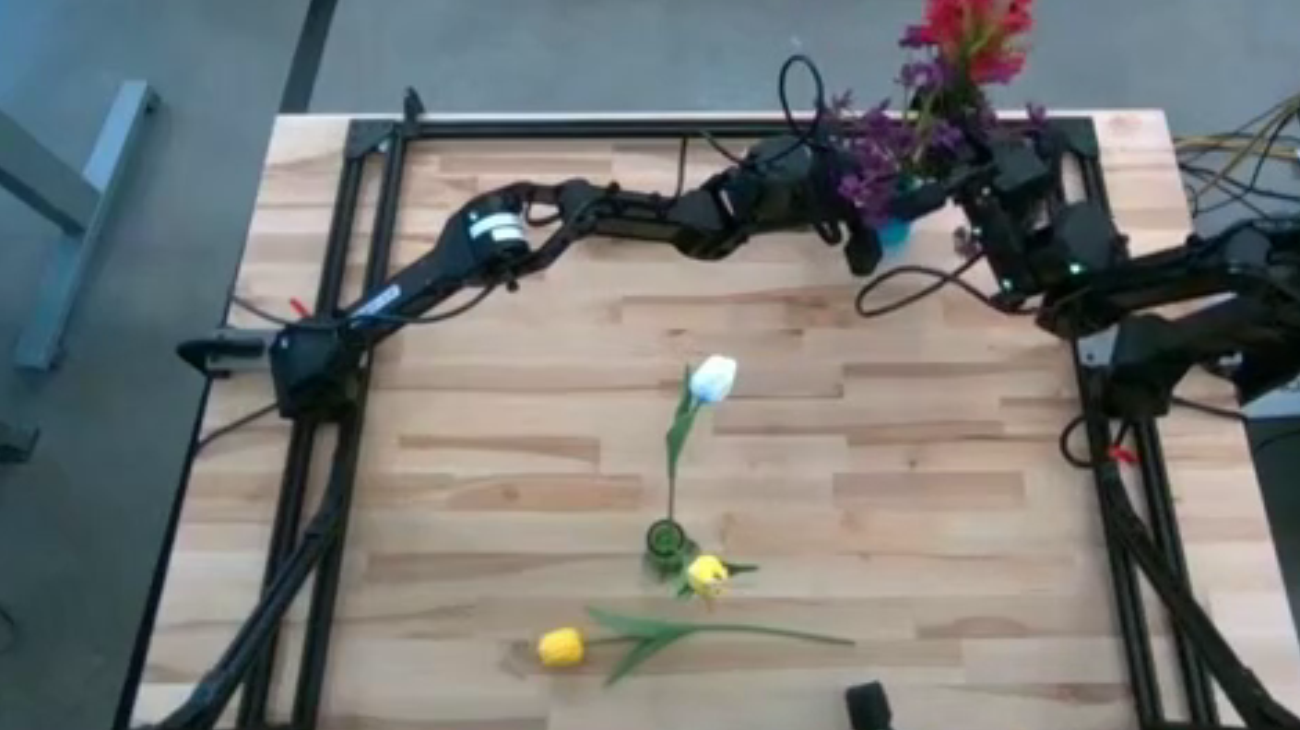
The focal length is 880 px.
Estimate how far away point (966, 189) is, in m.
0.869
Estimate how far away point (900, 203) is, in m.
0.865
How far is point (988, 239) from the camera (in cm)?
86.5
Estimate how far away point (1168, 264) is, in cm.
77.6
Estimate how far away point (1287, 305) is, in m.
0.699
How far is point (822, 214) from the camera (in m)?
1.007
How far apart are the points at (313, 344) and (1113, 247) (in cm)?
78.5
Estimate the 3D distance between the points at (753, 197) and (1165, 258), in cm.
40.1
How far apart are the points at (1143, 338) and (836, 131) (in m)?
0.396
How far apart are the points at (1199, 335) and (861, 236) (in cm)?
34.2
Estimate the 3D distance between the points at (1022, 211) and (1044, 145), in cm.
7.2
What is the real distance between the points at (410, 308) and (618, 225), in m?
0.222
